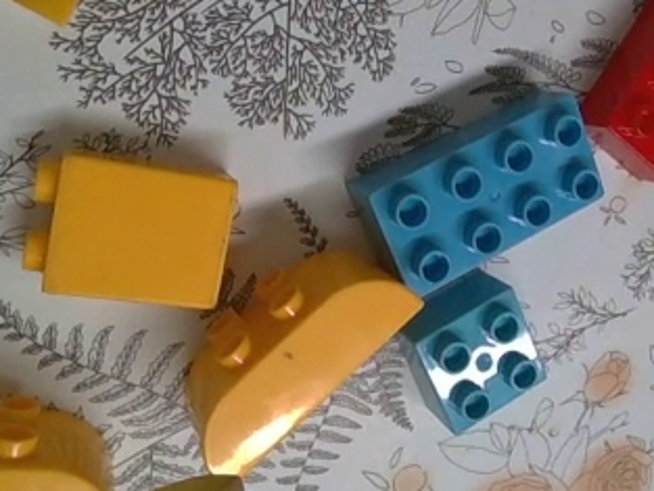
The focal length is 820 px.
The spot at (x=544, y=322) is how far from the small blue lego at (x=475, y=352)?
I'd say 39 millimetres.
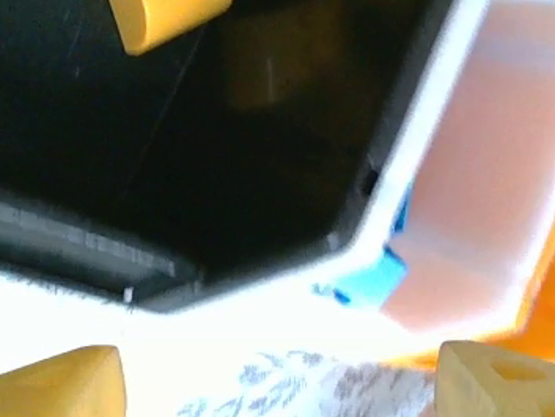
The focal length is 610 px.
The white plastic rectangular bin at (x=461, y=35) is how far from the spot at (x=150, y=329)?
I'd say 142 millimetres.
